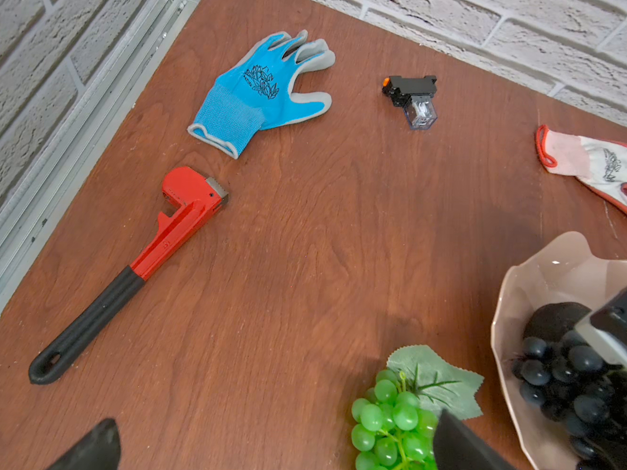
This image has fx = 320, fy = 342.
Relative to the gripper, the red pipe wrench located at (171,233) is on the left.
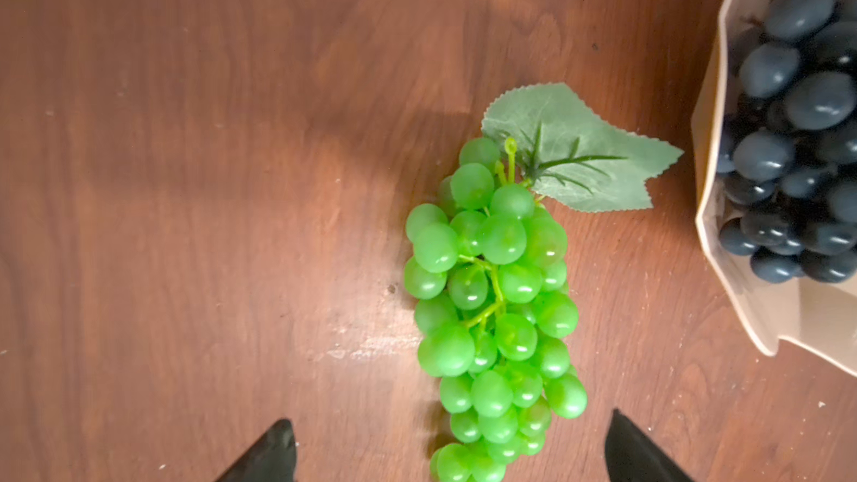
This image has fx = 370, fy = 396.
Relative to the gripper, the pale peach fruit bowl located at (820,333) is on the right.
